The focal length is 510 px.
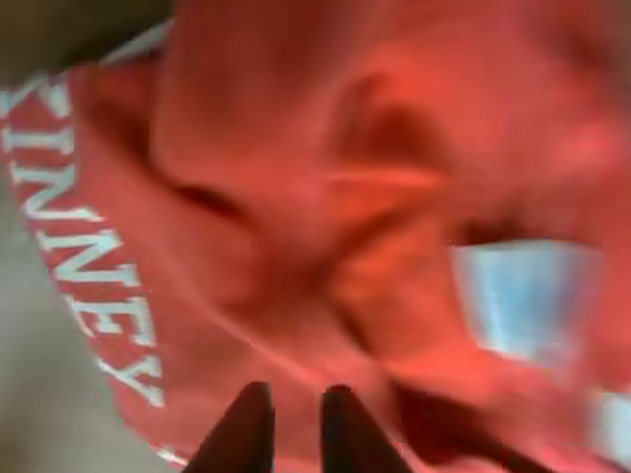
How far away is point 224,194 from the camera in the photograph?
16.3 cm

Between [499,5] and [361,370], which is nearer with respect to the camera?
[499,5]

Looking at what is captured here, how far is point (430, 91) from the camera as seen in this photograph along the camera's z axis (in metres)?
0.138

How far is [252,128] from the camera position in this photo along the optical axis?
0.146 metres

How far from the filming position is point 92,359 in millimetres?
289

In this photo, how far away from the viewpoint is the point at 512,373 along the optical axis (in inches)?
6.52

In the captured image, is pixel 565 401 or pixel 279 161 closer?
pixel 279 161

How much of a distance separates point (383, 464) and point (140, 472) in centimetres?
30.9

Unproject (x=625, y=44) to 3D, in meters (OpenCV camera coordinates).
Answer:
(0.089, -0.055, 0.148)

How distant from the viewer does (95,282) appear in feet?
0.642

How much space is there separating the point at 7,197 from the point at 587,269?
262mm

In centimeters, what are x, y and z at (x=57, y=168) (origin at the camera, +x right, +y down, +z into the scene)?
(-9.3, -2.5, 18.0)

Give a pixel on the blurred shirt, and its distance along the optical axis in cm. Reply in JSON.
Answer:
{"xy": [380, 176], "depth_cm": 14.9}

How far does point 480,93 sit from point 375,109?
28mm

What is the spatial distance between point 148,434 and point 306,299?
0.102m

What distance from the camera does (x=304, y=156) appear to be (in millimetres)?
147

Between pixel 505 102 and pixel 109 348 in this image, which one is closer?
pixel 505 102

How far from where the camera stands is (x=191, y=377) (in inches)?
7.69
